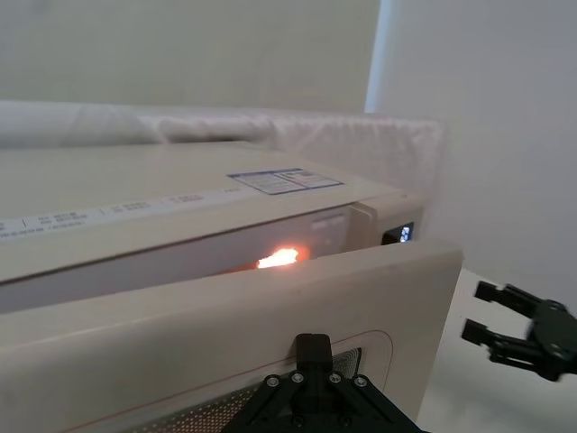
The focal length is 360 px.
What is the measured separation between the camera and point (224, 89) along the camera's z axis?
2.059 feet

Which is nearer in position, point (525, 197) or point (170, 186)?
point (170, 186)

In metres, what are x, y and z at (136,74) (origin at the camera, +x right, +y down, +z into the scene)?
(-0.226, -0.207, 0.517)

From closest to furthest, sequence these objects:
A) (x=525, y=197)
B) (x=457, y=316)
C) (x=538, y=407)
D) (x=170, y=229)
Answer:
(x=170, y=229) → (x=538, y=407) → (x=457, y=316) → (x=525, y=197)

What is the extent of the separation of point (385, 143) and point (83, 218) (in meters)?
0.68

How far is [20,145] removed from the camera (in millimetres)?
350

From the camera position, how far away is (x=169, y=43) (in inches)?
21.17

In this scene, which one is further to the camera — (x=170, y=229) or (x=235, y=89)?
(x=235, y=89)

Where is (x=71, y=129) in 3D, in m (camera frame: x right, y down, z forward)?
(-0.233, -0.093, 0.376)

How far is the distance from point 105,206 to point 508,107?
2.725 feet

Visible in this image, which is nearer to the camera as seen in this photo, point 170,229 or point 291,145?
point 170,229

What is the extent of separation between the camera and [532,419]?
39.4cm

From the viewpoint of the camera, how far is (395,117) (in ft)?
2.57

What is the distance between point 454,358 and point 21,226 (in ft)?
1.64

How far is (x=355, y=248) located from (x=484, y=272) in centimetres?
71.2

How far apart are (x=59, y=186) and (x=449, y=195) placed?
2.777ft

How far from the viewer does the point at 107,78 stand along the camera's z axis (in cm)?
49.2

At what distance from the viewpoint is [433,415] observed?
387mm

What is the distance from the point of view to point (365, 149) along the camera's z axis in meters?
0.73

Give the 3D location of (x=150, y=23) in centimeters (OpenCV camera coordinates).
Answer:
(-20.3, -27.8, 50.9)

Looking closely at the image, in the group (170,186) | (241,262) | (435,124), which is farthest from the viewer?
(435,124)

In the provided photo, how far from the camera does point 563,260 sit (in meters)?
0.74

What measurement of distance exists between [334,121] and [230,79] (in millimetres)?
199
